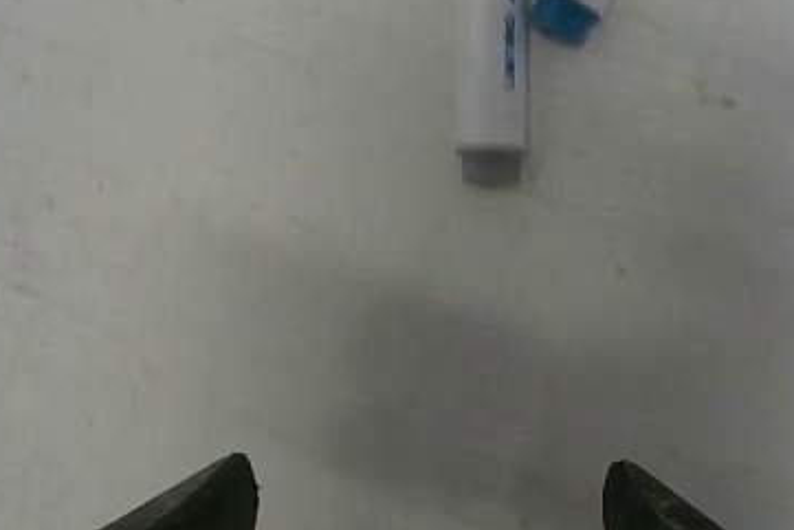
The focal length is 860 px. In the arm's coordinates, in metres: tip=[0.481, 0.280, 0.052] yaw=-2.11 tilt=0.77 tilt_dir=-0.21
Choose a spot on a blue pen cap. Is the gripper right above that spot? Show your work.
Blue pen cap: at (561, 16)
Spot straight below the gripper: (475, 445)
Error right in the image ~ 0.019 m
Error up in the image ~ 0.080 m
Image right, in the arm's axes = (cos(yaw), sin(yaw)) = (cos(-2.11), sin(-2.11)) = (-0.513, -0.858)
Image up, in the arm's axes = (-sin(yaw), cos(yaw)) = (0.858, -0.513)
Move = error right * image right + error up * image up = 0.019 * (-0.513, -0.858) + 0.080 * (0.858, -0.513) = (0.059, -0.057) m
New position = tip + move = (0.481, 0.280) + (0.059, -0.057) = (0.540, 0.223) m
Length of the move = sqrt(0.059**2 + (-0.057)**2) = 0.082 m
Lined up (within 0.02 m)? 0.082 >= 0.02, so no
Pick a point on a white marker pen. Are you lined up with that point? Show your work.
White marker pen: at (493, 108)
Spot straight below the gripper: (475, 445)
Error right in the image ~ 0.005 m
Error up in the image ~ 0.066 m
Image right, in the arm's axes = (cos(yaw), sin(yaw)) = (cos(-2.11), sin(-2.11)) = (-0.513, -0.858)
Image up, in the arm's axes = (-sin(yaw), cos(yaw)) = (0.858, -0.513)
Move = error right * image right + error up * image up = 0.005 * (-0.513, -0.858) + 0.066 * (0.858, -0.513) = (0.054, -0.038) m
New position = tip + move = (0.481, 0.280) + (0.054, -0.038) = (0.535, 0.242) m
Length of the move = sqrt(0.054**2 + (-0.038)**2) = 0.066 m
Lined up (within 0.02 m)? 0.066 >= 0.02, so no
